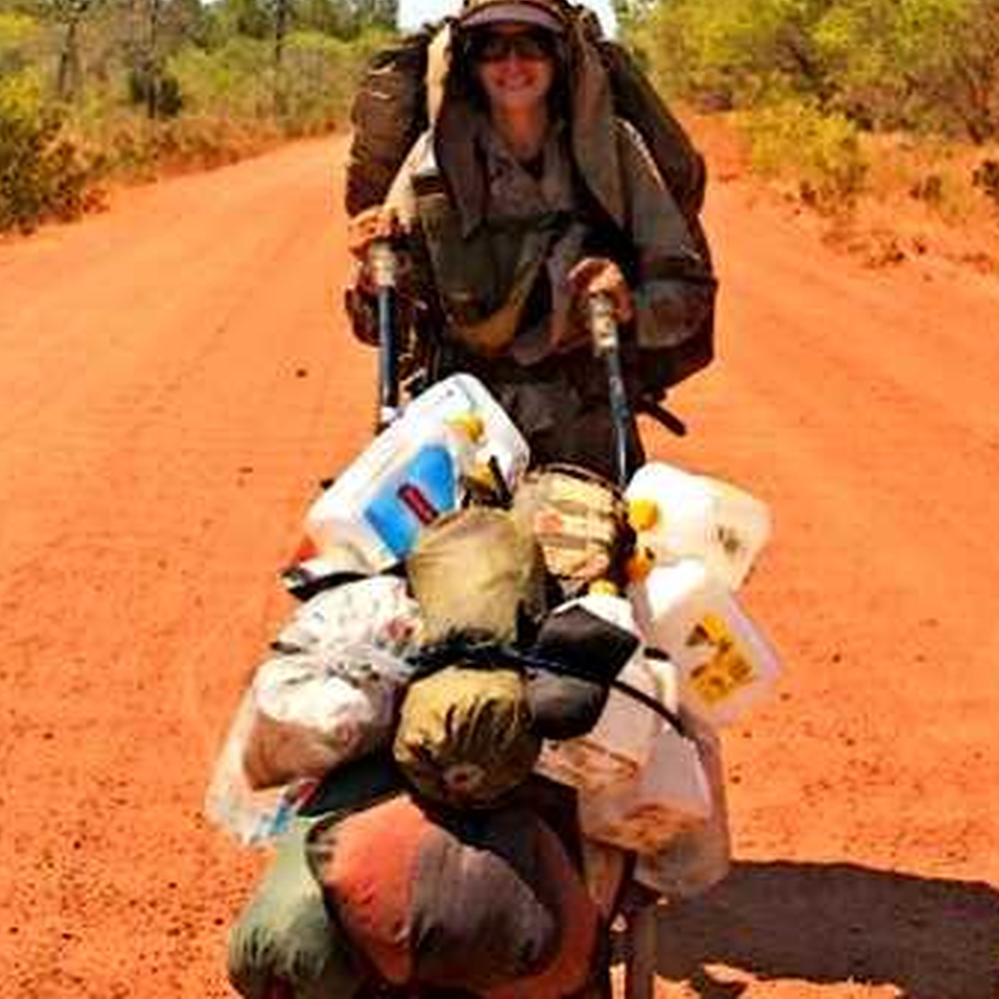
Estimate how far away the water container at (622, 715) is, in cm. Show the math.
Edge pixels: (624, 600), (583, 790)
Physical span ≈ 30.4 cm
Span in the image = √((624 - 583)² + (790 - 600)²) = 194 px
Focal length ≈ 2060 px
Depth = focal length × physical span / span in the image = 2060 × 30.4 / 194 = 322.8 cm
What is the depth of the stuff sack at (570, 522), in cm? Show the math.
Edge pixels: (568, 467), (568, 591)
Physical span ≈ 21.1 cm
Span in the image = 591 - 467 = 124 px
Depth = focal length × physical span / span in the image = 2060 × 21.1 / 124 = 350.5 cm
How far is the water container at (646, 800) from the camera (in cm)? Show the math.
Edge pixels: (591, 837), (701, 745)
Physical span ≈ 23.7 cm
Span in the image = √((701 - 591)² + (837 - 745)²) = 143 px
Depth = focal length × physical span / span in the image = 2060 × 23.7 / 143 = 341.4 cm
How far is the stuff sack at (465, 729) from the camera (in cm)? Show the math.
Edge pixels: (392, 741), (539, 741)
Physical span ≈ 21.7 cm
Span in the image = 539 - 392 = 147 px
Depth = focal length × physical span / span in the image = 2060 × 21.7 / 147 = 304.1 cm
